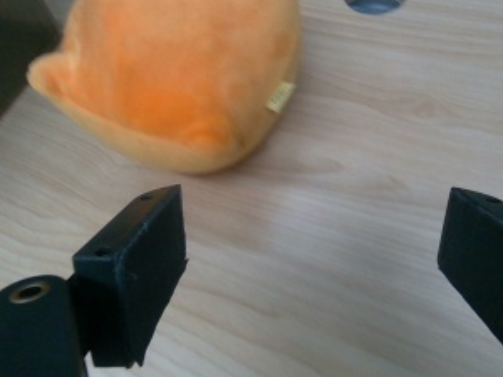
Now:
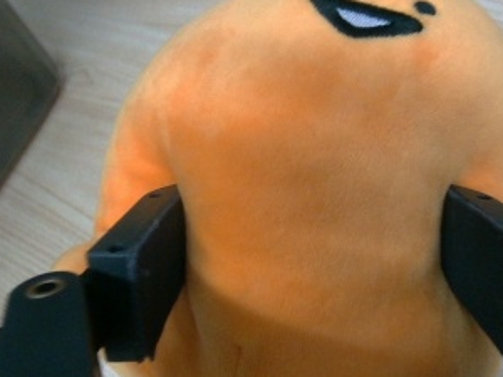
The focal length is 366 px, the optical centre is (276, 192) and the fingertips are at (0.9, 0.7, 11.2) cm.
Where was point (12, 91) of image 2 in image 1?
[27, 42]
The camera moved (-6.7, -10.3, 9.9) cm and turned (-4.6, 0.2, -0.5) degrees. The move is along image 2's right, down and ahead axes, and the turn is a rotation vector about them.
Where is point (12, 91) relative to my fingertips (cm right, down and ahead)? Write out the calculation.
Same point in image 1: (27, 42)
Lens distortion: small
Corrected for the turn = (27, 42) rotated by (4.6, -0.2, 0.5) degrees = (17, 4)
Shift in y = 4 - 91 = -87 px
Pixels from centre = 4 - 192 = -188 px
Depth = (focal length × move down - pixels from centre × move ahead) / shift = (366 × (-10.3) - (-188) × 9.9) / (-87) = (-3769.8 - (-1861.2)) / (-87) = -1908.6 / (-87) = 21.9 cm
Right of the camera ≈ -15.9 cm
Down from the camera ≈ -6.2 cm
From the fingertips = (right, down, depth) - fingertips = (-15.9, -6.2, 21.9) - (0.9, 0.7, 11.2) = (-16.8, -6.9, 10.7) cm
Is that point where the fingertips would close? no
